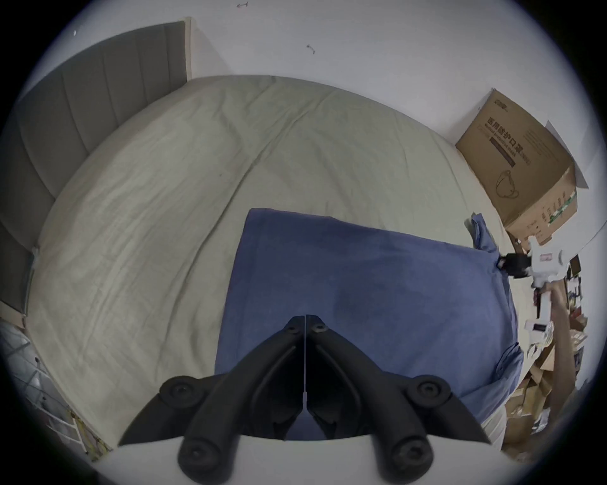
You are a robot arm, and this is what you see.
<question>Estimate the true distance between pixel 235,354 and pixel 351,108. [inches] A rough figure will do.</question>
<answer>27 inches</answer>
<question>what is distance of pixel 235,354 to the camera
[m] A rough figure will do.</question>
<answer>0.13 metres</answer>
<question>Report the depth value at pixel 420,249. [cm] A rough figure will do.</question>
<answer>24 centimetres</answer>
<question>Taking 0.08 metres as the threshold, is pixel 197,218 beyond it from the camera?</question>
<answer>yep</answer>
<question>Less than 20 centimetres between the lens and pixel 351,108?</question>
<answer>nope</answer>
